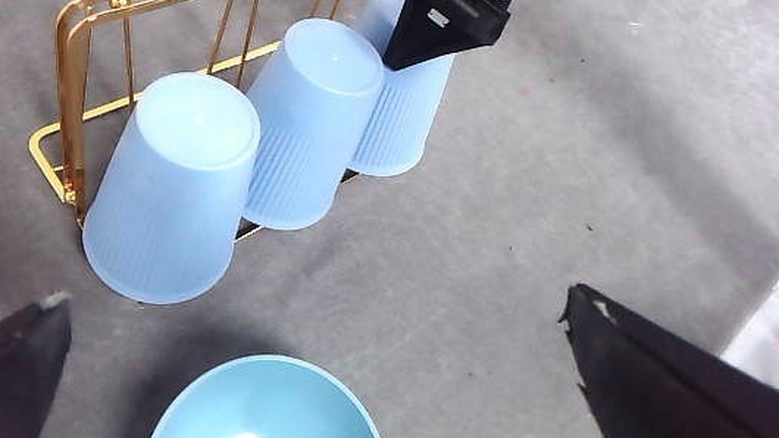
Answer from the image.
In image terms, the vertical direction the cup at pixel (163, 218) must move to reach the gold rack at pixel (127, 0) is up.
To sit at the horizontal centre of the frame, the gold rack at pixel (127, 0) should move right.
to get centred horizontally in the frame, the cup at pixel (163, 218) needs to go right.
